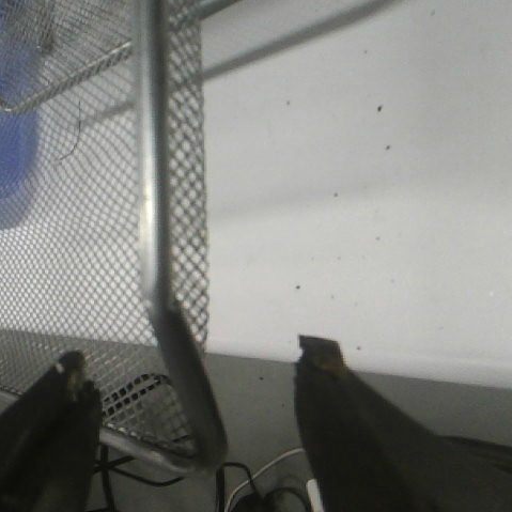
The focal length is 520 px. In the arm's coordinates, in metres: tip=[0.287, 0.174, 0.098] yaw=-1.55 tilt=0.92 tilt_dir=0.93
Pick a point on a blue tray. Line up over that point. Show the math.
Blue tray: pixel (8, 158)
Going straight down, the gripper lands at: (399, 359)
Offset right in the picture ≈ -0.273 m
Offset up in the picture ≈ 0.136 m
Picture right, in the arm's axes = (cos(yaw), sin(yaw)) = (cos(-1.55), sin(-1.55)) = (0.021, -1.000)
Picture up, in the arm's axes = (-sin(yaw), cos(yaw)) = (1.000, 0.021)
Move = offset right * picture right + offset up * picture up = -0.273 * (0.021, -1.000) + 0.136 * (1.000, 0.021) = (0.130, 0.276) m
Goal = tip + move = (0.287, 0.174) + (0.130, 0.276) = (0.417, 0.450) m
Distance to move = sqrt(0.130^2 + 0.276^2) = 0.305 m
Lined up already (within 0.02 m)? 0.305 >= 0.02, so no
